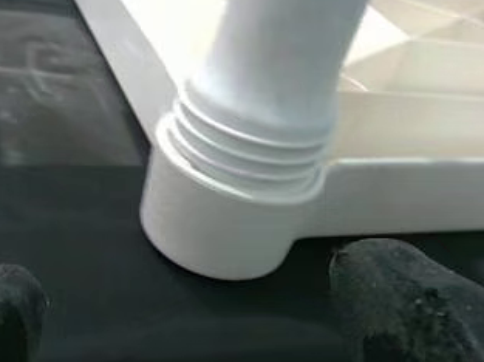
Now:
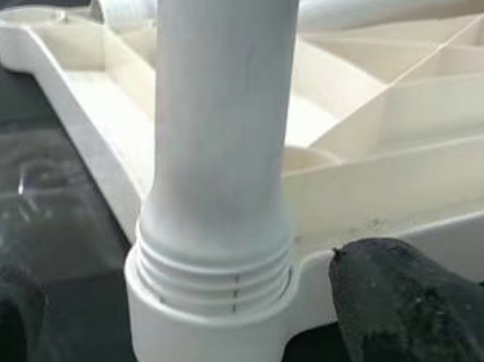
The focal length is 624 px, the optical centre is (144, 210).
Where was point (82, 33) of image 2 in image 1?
out of view
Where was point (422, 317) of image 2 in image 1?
on the gripper
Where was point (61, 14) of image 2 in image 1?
out of view
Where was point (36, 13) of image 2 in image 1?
out of view
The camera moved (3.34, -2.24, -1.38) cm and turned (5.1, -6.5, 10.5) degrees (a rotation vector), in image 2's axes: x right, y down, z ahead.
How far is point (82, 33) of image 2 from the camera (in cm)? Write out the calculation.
In image 1: out of view, so can't triangulate
Depth by eye: about 40.0 cm
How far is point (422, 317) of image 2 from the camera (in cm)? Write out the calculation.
In image 1: it moves with the camera, so can't triangulate
Depth by eye: about 7.3 cm
